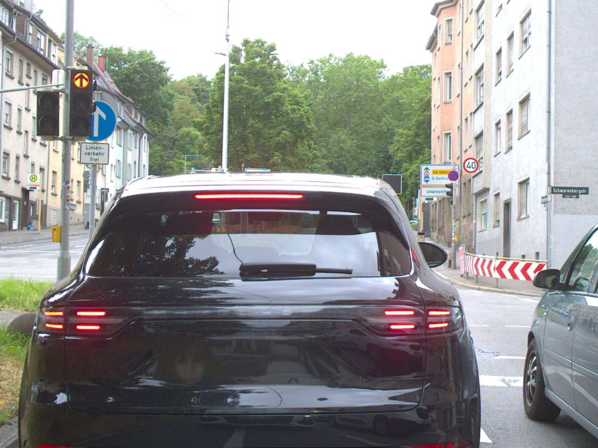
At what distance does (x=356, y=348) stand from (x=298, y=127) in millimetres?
57648

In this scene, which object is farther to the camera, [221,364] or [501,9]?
[501,9]

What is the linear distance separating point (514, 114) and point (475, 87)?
44.2ft

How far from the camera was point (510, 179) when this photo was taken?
4717 centimetres

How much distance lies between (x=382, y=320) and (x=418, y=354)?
0.20 metres

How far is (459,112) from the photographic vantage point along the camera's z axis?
64.4 meters

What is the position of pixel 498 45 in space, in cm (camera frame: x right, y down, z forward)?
(785, -697, 5023)

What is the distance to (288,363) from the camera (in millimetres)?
4862

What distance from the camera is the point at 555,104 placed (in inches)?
1489

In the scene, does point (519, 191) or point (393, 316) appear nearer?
point (393, 316)

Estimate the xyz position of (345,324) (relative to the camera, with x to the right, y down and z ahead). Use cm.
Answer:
(18, 38, 487)

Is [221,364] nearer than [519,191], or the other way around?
[221,364]

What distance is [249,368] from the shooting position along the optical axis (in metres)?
4.86

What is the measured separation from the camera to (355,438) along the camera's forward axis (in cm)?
483

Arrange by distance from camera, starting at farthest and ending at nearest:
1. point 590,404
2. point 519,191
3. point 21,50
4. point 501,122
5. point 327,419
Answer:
point 21,50, point 501,122, point 519,191, point 590,404, point 327,419

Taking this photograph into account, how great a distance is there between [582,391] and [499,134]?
42882mm

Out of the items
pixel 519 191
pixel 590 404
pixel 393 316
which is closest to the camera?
pixel 393 316

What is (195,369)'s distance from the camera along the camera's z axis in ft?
16.1

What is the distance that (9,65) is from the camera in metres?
70.3

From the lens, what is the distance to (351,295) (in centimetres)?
499

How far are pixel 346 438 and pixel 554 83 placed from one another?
114ft

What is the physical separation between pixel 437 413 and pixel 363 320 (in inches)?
18.4

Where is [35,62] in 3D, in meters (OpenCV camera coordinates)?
(-16.11, -9.81, 78.52)
